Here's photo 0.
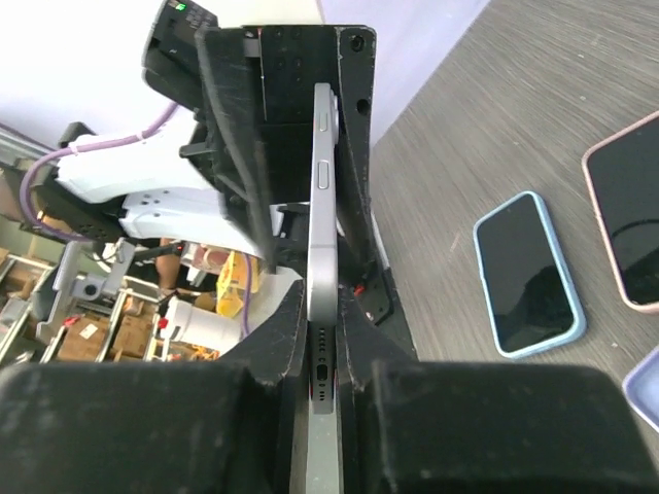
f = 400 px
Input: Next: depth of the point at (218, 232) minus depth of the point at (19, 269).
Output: -254.8 cm
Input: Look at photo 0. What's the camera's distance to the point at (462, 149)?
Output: 51.2 cm
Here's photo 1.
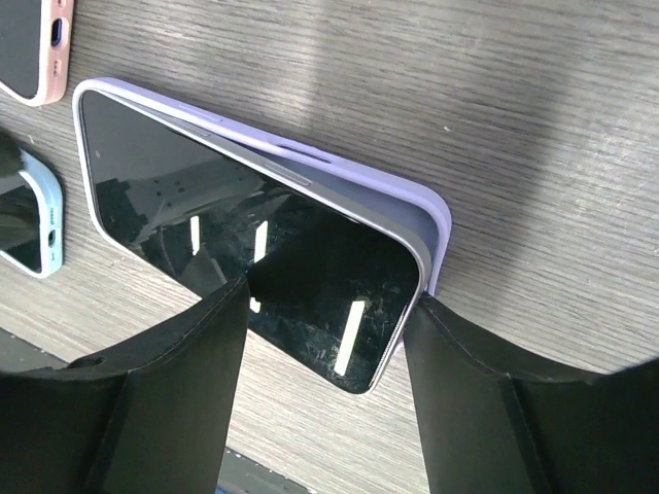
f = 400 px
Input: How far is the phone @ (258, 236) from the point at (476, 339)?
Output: 7.7 cm
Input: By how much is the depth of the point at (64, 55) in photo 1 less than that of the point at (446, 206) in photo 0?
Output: 34.2 cm
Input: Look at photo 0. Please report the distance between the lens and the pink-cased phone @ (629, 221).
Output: 29.6 cm
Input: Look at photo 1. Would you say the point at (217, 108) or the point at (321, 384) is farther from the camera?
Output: The point at (321, 384)
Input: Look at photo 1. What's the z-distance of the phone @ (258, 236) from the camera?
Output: 13.6 cm
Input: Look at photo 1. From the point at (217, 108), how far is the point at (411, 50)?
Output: 7.2 cm
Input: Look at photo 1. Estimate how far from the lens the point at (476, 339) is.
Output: 9.2 cm
